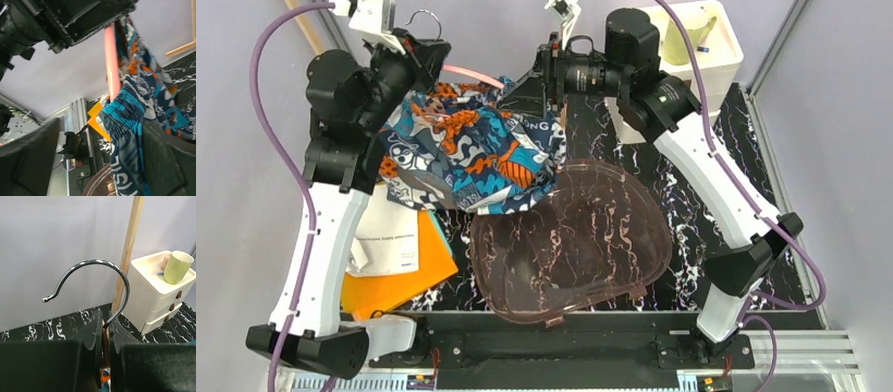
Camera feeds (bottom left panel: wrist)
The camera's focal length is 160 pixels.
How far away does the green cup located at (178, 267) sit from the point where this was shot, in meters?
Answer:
0.581 meters.
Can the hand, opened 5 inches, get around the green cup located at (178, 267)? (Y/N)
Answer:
Y
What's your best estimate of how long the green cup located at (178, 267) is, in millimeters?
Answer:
It comes to about 129 millimeters.
